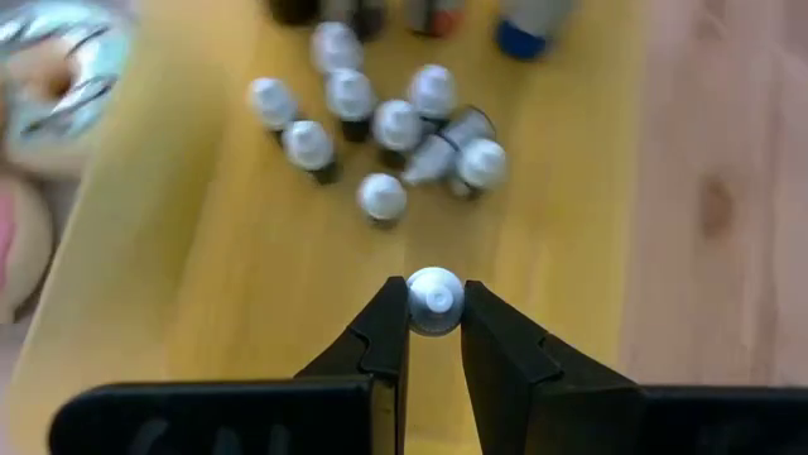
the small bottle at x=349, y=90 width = 20 mm
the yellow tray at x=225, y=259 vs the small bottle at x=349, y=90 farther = the yellow tray
